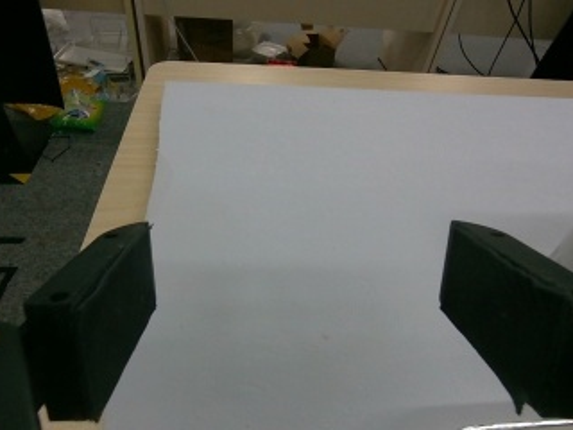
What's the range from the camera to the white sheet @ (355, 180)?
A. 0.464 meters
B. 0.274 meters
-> B
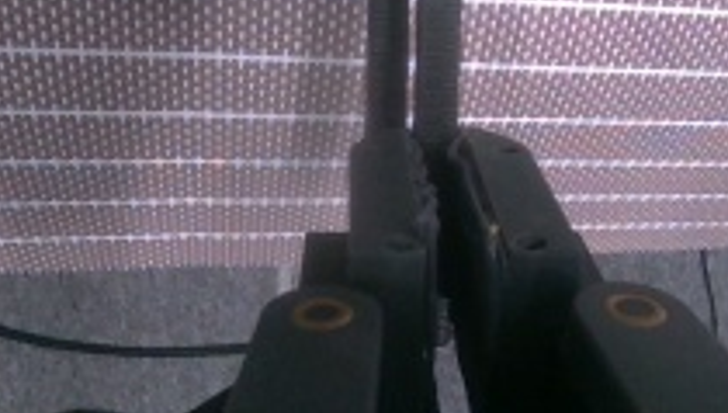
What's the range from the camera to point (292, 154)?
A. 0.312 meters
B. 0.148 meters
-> B
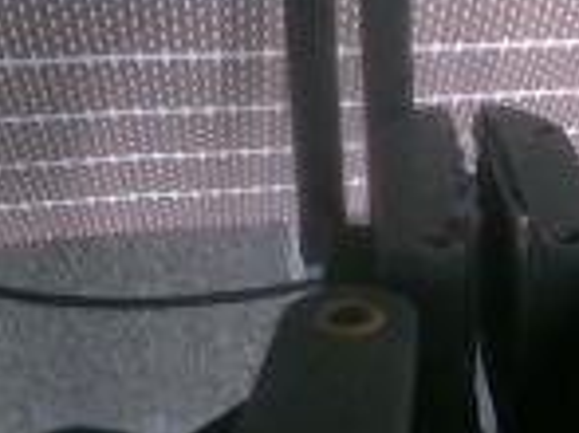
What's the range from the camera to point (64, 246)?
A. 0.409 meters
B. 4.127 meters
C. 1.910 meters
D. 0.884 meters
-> D
